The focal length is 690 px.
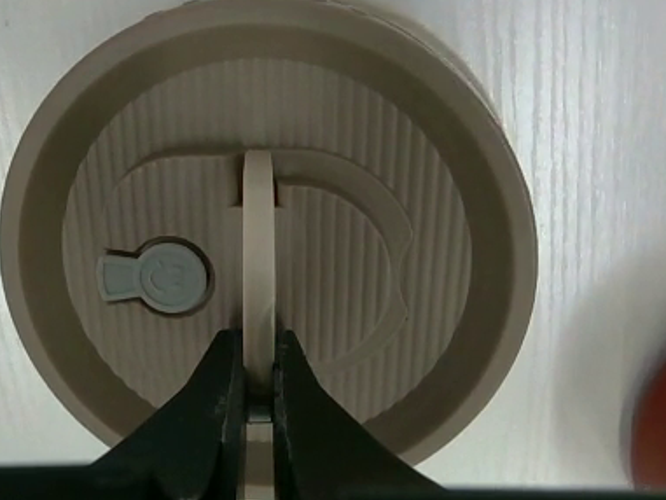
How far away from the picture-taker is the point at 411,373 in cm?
15.6

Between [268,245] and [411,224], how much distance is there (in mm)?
31

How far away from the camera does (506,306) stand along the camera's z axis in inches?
5.86

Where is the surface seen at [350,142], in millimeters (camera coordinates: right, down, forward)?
(3, -22, 139)

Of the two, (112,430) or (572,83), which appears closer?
(112,430)

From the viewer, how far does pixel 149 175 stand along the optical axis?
0.445 feet

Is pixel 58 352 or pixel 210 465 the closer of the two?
pixel 210 465

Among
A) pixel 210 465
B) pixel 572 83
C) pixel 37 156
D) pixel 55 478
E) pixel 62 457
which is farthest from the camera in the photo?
pixel 62 457

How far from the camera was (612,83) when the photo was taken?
0.222 meters

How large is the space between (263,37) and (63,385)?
0.085 metres

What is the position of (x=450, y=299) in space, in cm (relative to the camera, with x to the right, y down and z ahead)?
(2.5, 1.1, 15.1)

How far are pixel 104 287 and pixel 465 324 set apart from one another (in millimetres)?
79

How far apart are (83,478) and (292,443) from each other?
54 millimetres

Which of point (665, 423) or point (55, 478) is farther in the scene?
point (665, 423)

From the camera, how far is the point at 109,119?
13.4cm

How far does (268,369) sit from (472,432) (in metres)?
0.157

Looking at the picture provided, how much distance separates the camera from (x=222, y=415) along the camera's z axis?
0.094 meters

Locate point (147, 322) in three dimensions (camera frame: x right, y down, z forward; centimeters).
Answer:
(-4.1, 1.6, 14.5)

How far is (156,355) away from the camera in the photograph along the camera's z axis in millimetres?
148

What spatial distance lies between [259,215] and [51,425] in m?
0.156

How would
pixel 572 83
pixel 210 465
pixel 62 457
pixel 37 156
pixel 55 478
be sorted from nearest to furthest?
pixel 55 478 → pixel 210 465 → pixel 37 156 → pixel 572 83 → pixel 62 457

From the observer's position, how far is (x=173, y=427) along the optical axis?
0.089 m

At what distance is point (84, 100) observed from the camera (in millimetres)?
128
